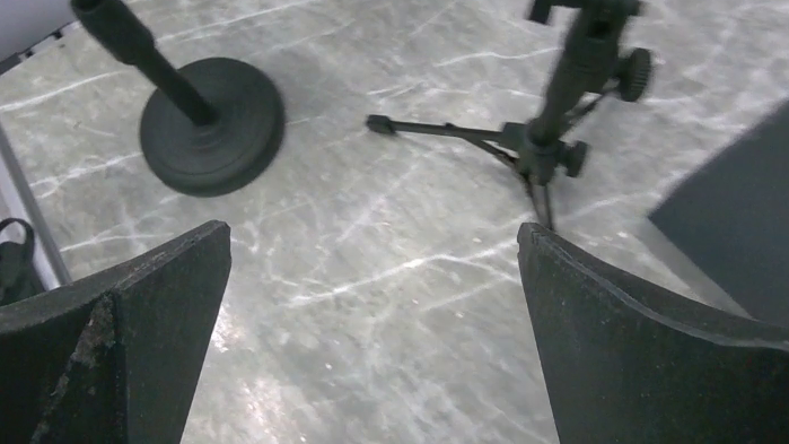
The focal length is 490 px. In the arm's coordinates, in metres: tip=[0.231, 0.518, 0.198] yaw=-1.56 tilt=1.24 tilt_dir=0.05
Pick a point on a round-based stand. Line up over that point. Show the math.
Round-based stand: at (210, 122)
Going straight down, the gripper lands at: (414, 300)
Gap right in the image ≈ -0.145 m
Gap up in the image ≈ 0.123 m
Image right, in the arm's axes = (cos(yaw), sin(yaw)) = (cos(-1.56), sin(-1.56)) = (0.011, -1.000)
Image up, in the arm's axes = (-sin(yaw), cos(yaw)) = (1.000, 0.011)
Move = gap right × image right + gap up × image up = -0.145 × (0.011, -1.000) + 0.123 × (1.000, 0.011) = (0.121, 0.146) m
Target = tip + move = (0.231, 0.518) + (0.121, 0.146) = (0.352, 0.664) m
Length of the move = √(0.121² + 0.146²) = 0.190 m
Lined up already (within 0.02 m)? 0.190 ≥ 0.02, so no
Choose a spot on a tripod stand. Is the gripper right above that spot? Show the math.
Tripod stand: at (570, 71)
Going straight down, the gripper lands at: (414, 300)
Gap right in the image ≈ 0.076 m
Gap up in the image ≈ 0.074 m
Image right, in the arm's axes = (cos(yaw), sin(yaw)) = (cos(-1.56), sin(-1.56)) = (0.011, -1.000)
Image up, in the arm's axes = (-sin(yaw), cos(yaw)) = (1.000, 0.011)
Move = gap right × image right + gap up × image up = 0.076 × (0.011, -1.000) + 0.074 × (1.000, 0.011) = (0.075, -0.075) m
Target = tip + move = (0.231, 0.518) + (0.075, -0.075) = (0.306, 0.443) m
Length of the move = √(0.075² + (-0.075)²) = 0.106 m
Lined up (within 0.02 m)? 0.106 ≥ 0.02, so no
